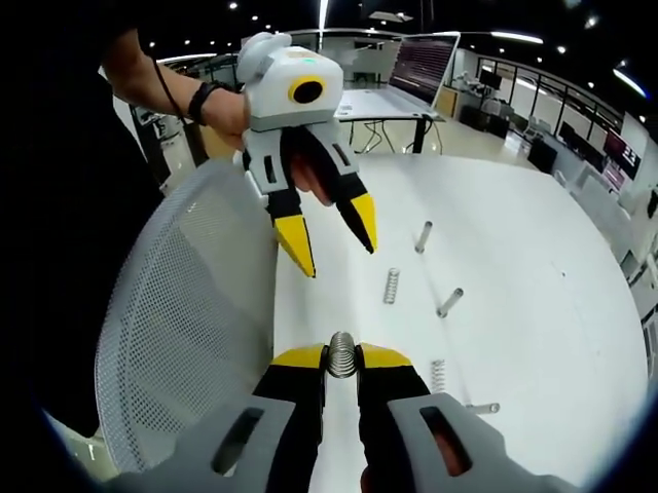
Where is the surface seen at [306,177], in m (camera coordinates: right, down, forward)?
(-0.029, -0.071, 0.199)

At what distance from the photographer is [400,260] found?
324mm

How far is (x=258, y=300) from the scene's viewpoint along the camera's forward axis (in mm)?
300

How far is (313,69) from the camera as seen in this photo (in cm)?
11.0

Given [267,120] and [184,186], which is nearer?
[267,120]

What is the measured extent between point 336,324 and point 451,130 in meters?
4.224

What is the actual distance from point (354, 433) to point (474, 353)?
0.588 feet

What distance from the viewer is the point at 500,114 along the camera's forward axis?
305.3 cm

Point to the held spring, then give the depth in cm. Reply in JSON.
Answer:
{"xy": [341, 352], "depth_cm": 11.1}

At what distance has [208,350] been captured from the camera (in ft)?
0.675

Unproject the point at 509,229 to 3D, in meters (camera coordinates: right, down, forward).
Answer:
(0.381, -0.048, 0.369)

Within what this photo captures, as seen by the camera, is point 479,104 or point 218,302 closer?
point 218,302

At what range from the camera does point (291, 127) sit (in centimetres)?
16.1

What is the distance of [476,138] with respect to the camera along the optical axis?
3.067 m

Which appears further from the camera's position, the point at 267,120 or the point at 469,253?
the point at 469,253

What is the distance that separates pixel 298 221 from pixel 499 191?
592 millimetres

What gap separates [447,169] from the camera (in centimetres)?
52.6

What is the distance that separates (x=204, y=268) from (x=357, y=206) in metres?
0.196
